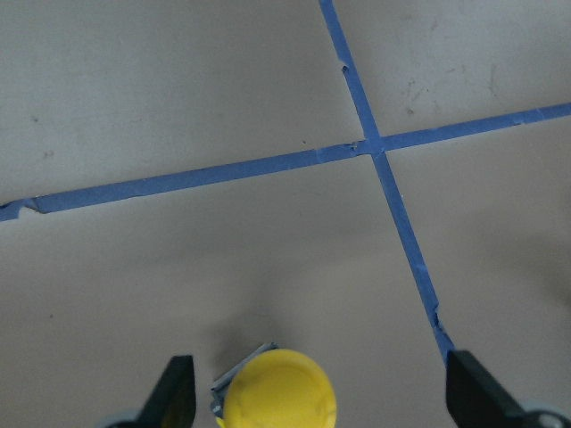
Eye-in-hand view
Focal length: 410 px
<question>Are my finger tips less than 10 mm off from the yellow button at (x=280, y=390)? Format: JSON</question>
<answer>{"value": false}</answer>
